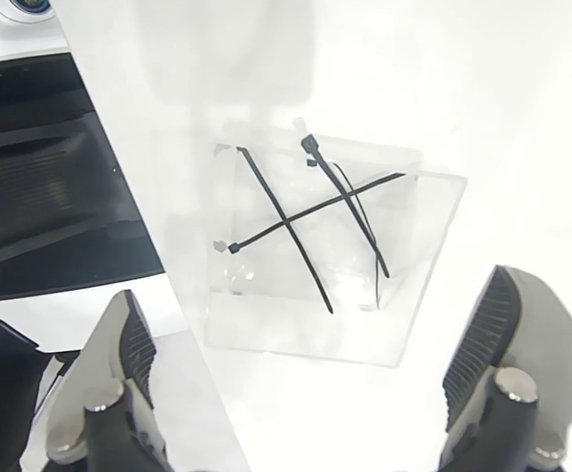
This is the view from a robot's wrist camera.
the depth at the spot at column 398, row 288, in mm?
It's about 188 mm away.
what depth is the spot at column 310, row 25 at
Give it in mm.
Somewhere near 146 mm.
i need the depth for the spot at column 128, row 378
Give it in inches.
I'd estimate 3.5 in.
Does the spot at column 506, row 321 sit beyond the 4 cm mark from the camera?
Yes
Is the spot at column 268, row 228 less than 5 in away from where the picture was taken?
No
